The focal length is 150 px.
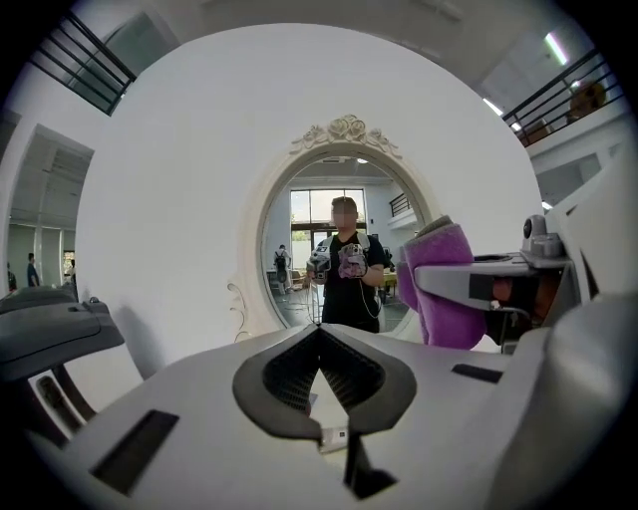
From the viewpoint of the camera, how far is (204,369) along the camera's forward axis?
4.8 cm

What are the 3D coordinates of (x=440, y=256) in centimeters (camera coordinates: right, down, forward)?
(11.1, 0.2, 11.7)

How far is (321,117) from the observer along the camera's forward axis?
1.086 feet

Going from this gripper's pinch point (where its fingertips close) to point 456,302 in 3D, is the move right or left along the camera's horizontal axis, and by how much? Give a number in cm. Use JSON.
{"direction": "right", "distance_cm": 9.9}

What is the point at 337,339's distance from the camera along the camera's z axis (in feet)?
0.28

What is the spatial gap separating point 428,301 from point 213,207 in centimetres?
46.8

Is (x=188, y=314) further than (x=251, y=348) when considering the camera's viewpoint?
Yes

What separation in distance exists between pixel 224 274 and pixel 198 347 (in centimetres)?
28.1

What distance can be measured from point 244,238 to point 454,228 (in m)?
0.37

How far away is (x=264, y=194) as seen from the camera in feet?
1.09

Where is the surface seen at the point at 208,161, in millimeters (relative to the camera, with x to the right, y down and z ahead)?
(-320, -269, 341)

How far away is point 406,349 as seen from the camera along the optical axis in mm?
66

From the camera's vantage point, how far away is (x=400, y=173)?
360 millimetres

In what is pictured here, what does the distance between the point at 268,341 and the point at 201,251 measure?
39.3 centimetres

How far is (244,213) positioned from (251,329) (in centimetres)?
28.3

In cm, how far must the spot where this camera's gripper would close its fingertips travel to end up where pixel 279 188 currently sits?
35.6

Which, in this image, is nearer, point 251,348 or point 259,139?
point 251,348

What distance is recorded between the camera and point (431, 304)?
0.355 feet

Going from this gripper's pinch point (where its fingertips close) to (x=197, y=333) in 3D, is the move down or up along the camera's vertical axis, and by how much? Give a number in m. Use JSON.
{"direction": "down", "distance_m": 0.188}

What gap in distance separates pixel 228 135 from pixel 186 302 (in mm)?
511

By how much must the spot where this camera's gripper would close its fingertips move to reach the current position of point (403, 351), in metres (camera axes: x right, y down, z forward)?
(0.036, -0.003, -0.046)

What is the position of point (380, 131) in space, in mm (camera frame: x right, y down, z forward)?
(167, -331, 325)

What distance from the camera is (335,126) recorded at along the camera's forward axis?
12.32 inches

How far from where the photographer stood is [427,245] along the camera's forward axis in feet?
0.40

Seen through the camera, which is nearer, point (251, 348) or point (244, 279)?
point (251, 348)
